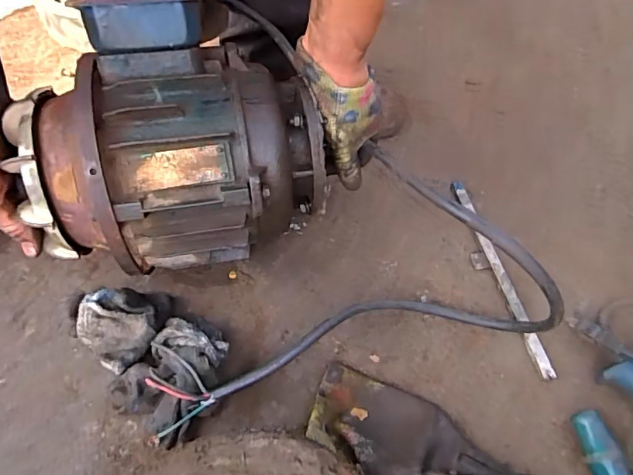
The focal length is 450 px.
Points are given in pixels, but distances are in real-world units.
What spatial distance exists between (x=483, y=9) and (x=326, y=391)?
804 mm

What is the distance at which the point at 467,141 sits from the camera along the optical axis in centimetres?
63.0

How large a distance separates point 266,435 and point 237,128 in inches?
9.41

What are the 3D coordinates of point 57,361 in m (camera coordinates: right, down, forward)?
(-0.241, 0.116, 0.439)

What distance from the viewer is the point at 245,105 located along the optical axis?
15.00 inches

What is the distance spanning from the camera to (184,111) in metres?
0.372

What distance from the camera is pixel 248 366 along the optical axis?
434 millimetres

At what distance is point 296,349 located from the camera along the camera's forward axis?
40.9cm

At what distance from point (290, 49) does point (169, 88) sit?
0.199 metres

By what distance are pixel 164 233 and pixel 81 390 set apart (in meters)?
0.171

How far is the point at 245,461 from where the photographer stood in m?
0.319

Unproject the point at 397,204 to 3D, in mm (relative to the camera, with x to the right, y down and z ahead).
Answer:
(103, -41, 561)

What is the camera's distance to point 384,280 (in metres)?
0.501

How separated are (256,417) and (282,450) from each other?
0.092 meters

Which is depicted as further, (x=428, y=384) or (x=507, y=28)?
(x=507, y=28)

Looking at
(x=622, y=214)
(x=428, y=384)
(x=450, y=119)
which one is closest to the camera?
(x=428, y=384)

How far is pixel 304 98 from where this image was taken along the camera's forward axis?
410 mm

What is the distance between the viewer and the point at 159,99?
37.6 centimetres

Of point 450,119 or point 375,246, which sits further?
point 450,119

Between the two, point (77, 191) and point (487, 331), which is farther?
point (487, 331)

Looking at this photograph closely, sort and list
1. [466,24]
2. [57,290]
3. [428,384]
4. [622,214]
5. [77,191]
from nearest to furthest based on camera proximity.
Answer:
[77,191]
[428,384]
[57,290]
[622,214]
[466,24]

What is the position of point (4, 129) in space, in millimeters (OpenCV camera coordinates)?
(-255, -89, 389)

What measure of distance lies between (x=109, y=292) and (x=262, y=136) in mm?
194
